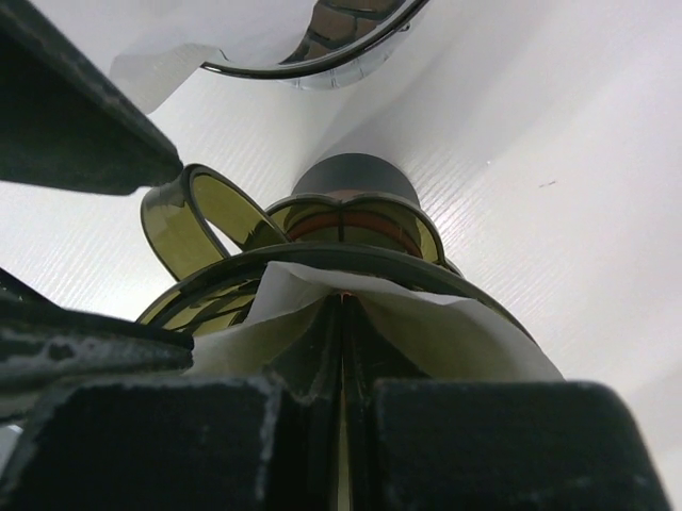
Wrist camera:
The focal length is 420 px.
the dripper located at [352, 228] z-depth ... 15 cm
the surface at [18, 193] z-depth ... 29 cm
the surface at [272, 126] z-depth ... 27 cm
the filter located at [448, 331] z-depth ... 9 cm
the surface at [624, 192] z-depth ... 27 cm
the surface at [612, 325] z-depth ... 31 cm
